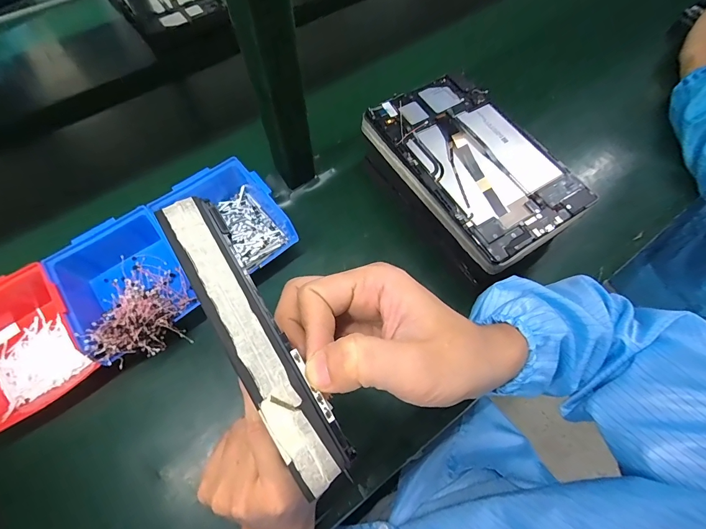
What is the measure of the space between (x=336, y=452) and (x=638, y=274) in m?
0.900

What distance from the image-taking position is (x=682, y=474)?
220 millimetres

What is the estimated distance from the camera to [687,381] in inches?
9.77

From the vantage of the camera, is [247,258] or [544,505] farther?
[247,258]

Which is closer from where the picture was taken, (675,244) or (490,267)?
(490,267)

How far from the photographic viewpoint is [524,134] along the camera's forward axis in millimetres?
420

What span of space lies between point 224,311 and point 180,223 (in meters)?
0.049

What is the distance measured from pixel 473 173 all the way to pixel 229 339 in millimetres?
331

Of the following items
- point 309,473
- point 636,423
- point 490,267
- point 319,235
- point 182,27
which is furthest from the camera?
point 182,27

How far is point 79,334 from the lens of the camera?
0.349 m

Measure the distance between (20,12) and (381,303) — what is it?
103.4cm

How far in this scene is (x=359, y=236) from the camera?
47.7cm

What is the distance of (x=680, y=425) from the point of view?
0.234 metres

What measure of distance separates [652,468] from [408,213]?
0.328 m

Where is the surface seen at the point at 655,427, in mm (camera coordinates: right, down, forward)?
(210, 113, 242)

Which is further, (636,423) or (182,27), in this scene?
(182,27)

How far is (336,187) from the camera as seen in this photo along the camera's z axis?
1.665 ft

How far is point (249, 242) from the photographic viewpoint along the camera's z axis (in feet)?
1.453

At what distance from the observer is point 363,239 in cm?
47.5

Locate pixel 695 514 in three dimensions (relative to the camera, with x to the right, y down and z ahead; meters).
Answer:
(0.190, 0.139, 0.193)

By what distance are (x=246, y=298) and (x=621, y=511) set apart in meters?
0.269

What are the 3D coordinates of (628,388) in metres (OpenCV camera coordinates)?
(0.211, 0.095, 0.268)

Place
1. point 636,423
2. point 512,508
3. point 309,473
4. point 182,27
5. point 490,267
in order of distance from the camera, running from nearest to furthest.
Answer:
1. point 309,473
2. point 636,423
3. point 512,508
4. point 490,267
5. point 182,27
